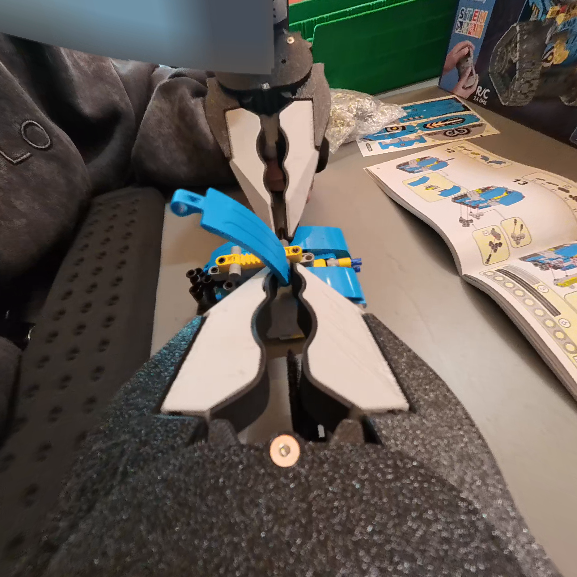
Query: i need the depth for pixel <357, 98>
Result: 325 mm
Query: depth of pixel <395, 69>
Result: 409 mm
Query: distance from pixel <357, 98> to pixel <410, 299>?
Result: 283 mm
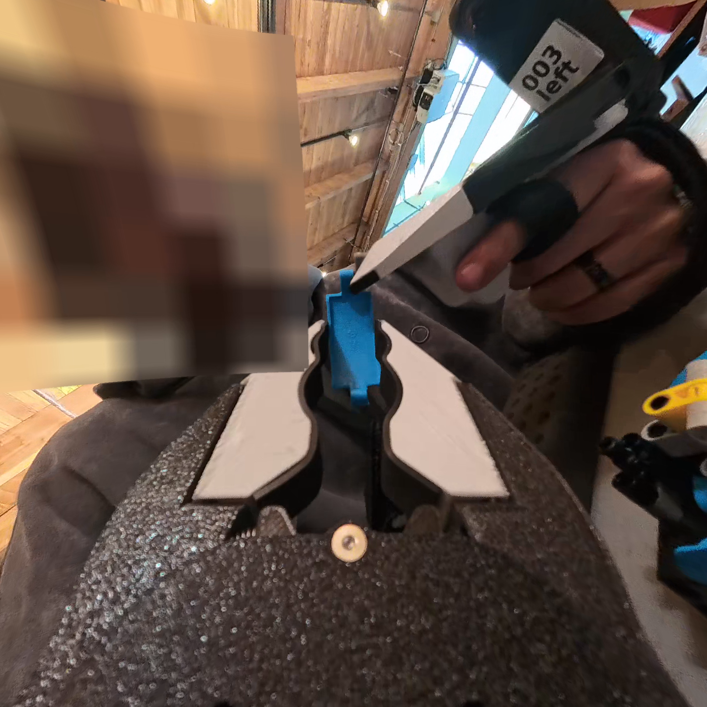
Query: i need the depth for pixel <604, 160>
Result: 132 mm
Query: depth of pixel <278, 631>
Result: 42 mm
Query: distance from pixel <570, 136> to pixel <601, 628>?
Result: 156 mm
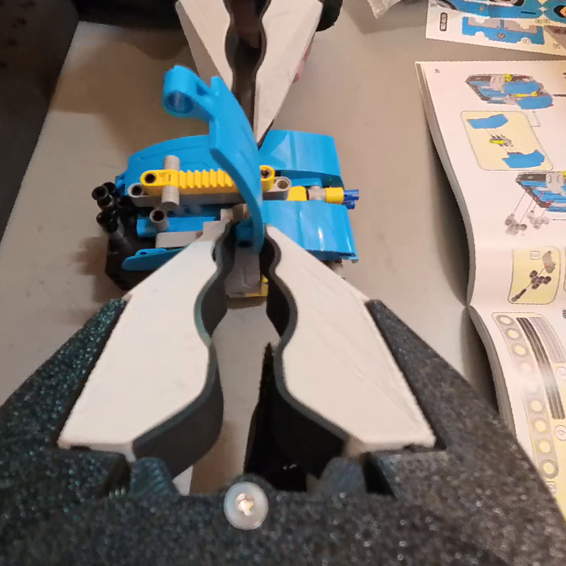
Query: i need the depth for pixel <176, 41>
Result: 268 mm
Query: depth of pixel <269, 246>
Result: 120 mm
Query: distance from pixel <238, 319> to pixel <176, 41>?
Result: 220 mm
